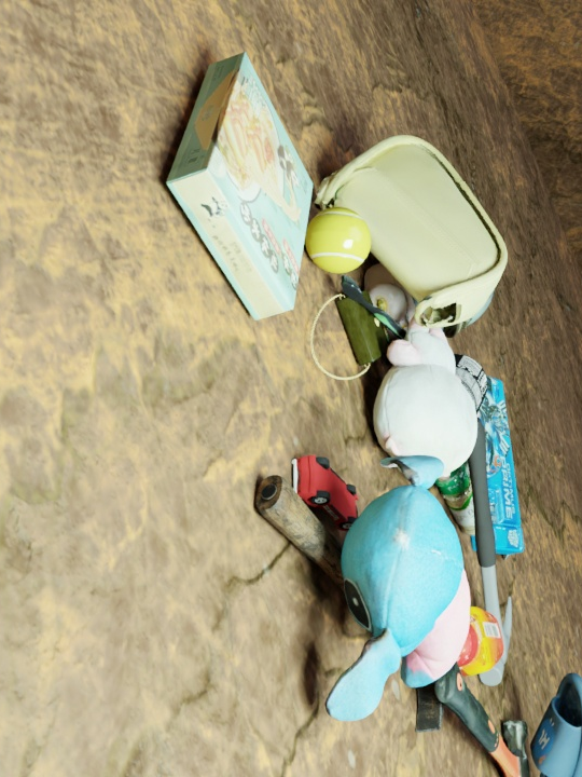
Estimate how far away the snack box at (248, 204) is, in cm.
83.3
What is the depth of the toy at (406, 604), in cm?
80.2
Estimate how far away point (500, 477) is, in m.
1.337
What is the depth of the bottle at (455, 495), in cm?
121.1
